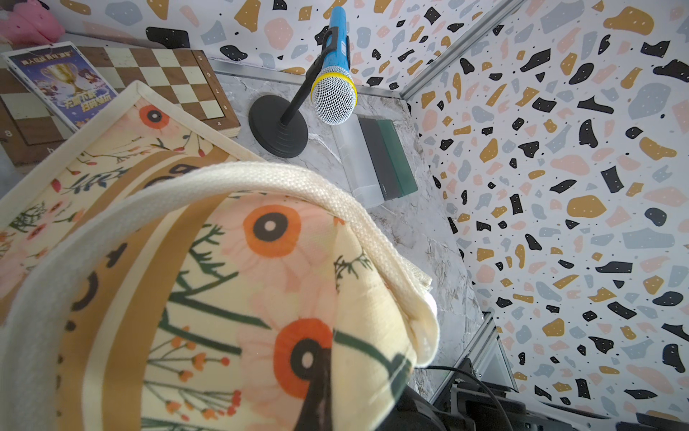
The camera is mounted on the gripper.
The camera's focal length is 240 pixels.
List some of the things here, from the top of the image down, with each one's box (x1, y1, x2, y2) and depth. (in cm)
- blue microphone: [311, 6, 358, 125]; 26.3 cm
- black microphone stand: [248, 27, 339, 158]; 44.0 cm

